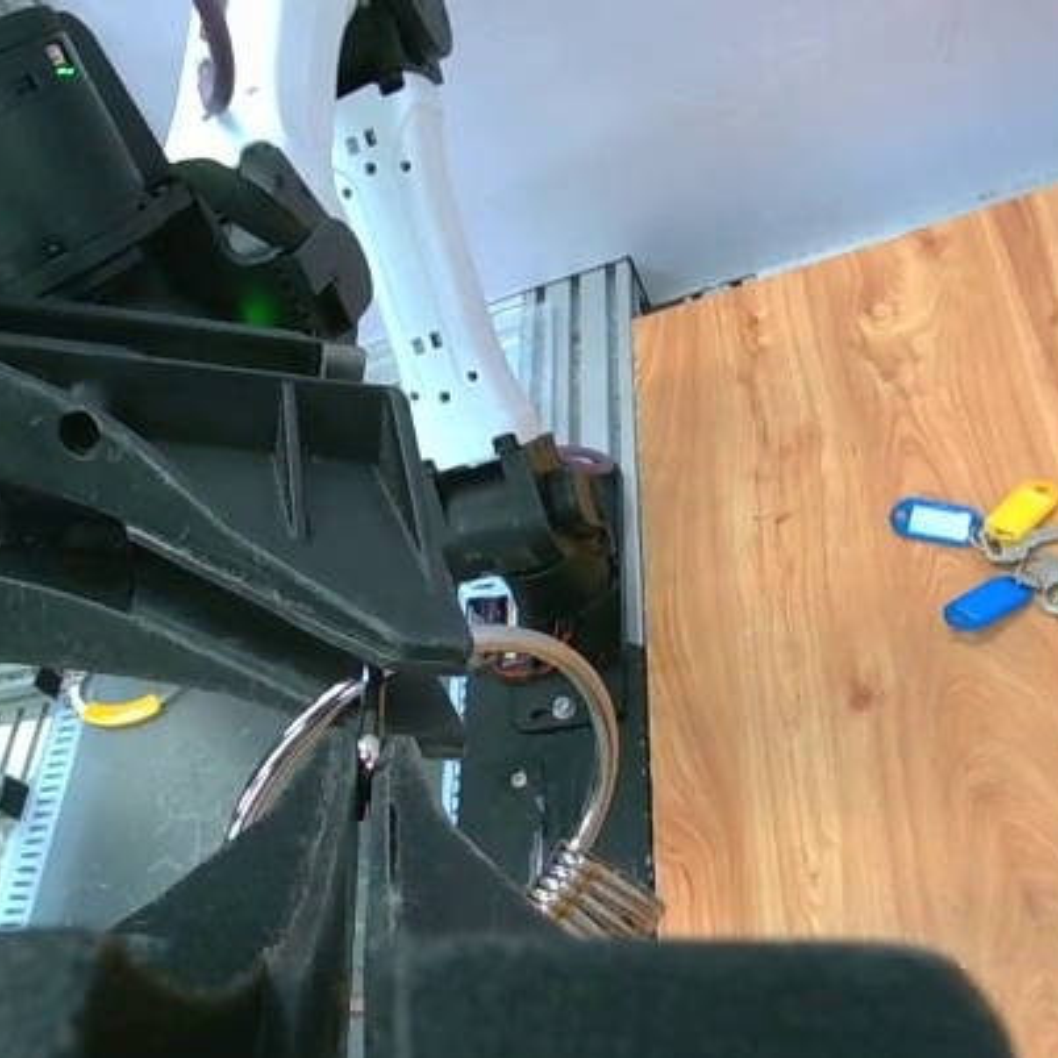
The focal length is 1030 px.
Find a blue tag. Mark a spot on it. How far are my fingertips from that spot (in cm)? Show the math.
Where the fingertips would meet: at (368, 760), depth ≈ 14.9 cm
Blue tag: at (996, 598), depth ≈ 52.5 cm
Forward = object depth - fingertip depth = 52.5 - 14.9 = 37.6 cm
Right of the fingertips ≈ 30.8 cm
Down from the fingertips ≈ -3.3 cm
Straight-line distance = sqrt(forward^2 + right^2 + down^2) = sqrt(37.6^2 + 30.8^2 + (-3.3)^2) = 48.7 cm
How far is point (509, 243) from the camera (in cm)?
81.4
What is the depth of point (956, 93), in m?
0.674
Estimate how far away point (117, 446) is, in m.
0.179
